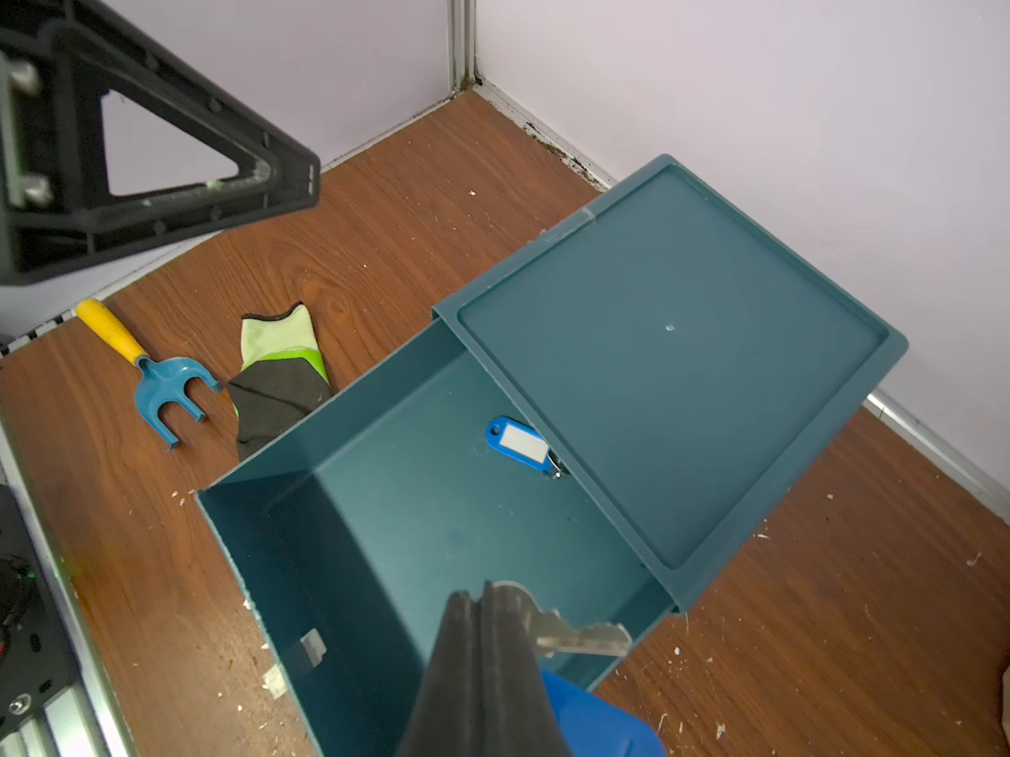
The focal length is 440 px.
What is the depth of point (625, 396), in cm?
25.2
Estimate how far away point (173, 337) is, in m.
0.520
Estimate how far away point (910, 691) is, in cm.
37.4
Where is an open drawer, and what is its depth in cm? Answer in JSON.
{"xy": [292, 518], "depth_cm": 38.8}
